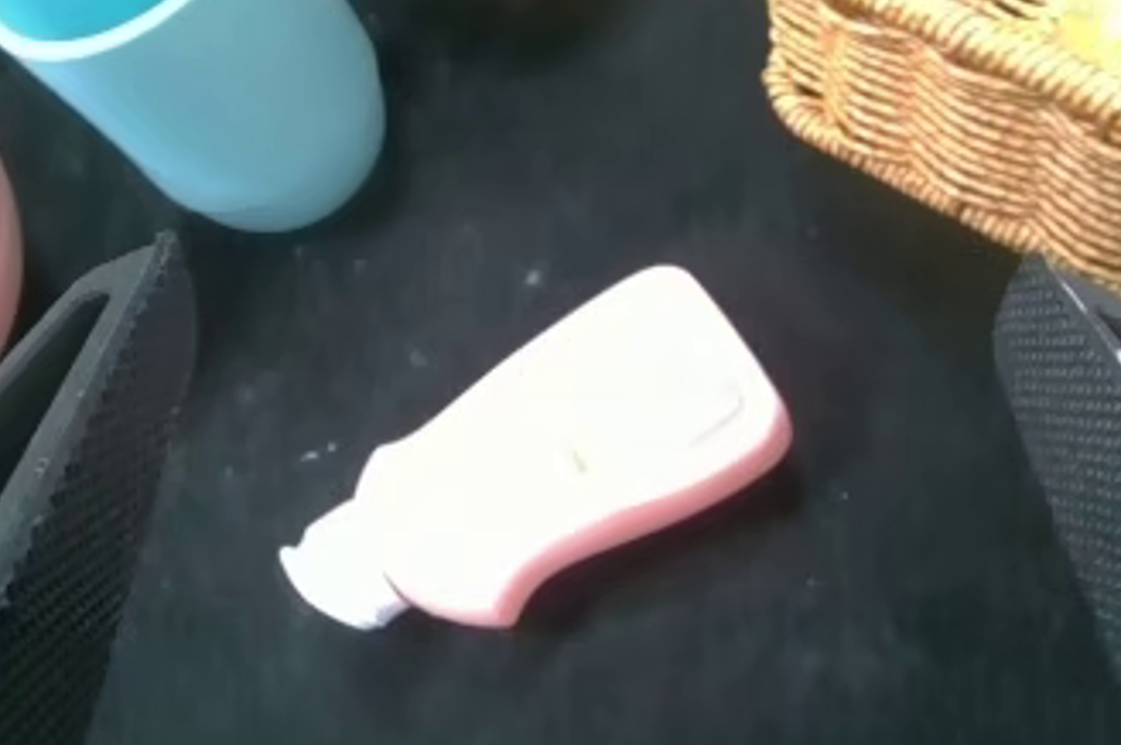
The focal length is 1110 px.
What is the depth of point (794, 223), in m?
0.281
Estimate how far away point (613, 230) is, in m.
0.296
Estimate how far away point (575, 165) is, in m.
0.309
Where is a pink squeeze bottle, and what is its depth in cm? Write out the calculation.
Position in the image: (623, 425)
Opposite edges: (332, 618), (744, 343)
Apparent size = sqrt((744 - 332)^2 + (618 - 343)^2) = 495 px
True size ≈ 11.1 cm
Depth = focal length * true size / apparent size = 1110 * 11.1 / 495 = 24.9 cm
